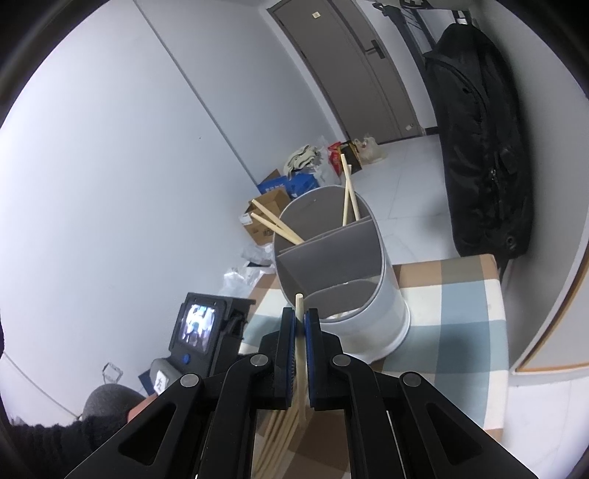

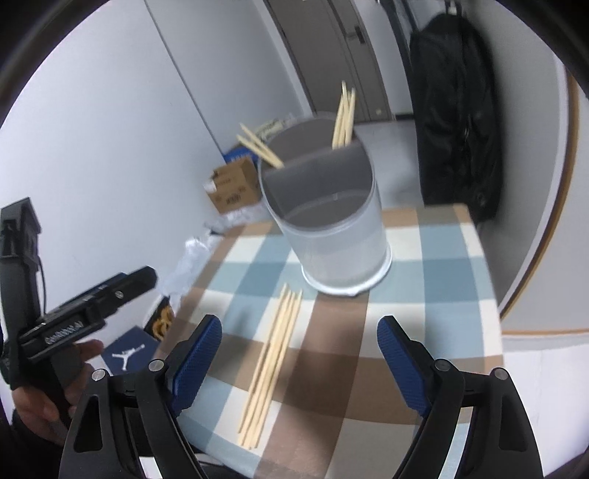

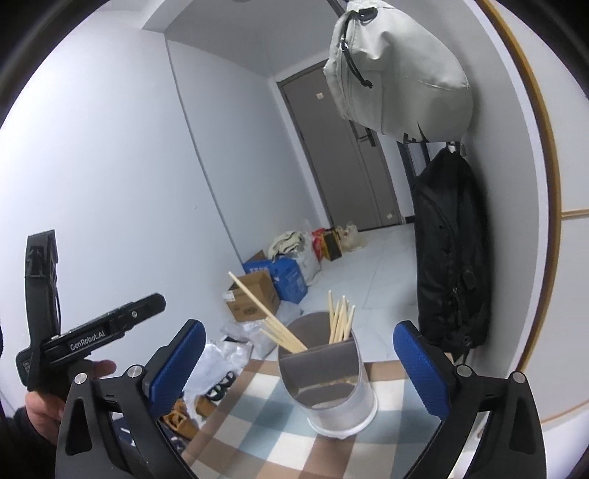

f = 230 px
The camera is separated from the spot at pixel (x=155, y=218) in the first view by 918 mm.
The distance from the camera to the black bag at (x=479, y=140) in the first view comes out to 197 mm.
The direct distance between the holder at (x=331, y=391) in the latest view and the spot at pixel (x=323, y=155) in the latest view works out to 2515 mm.
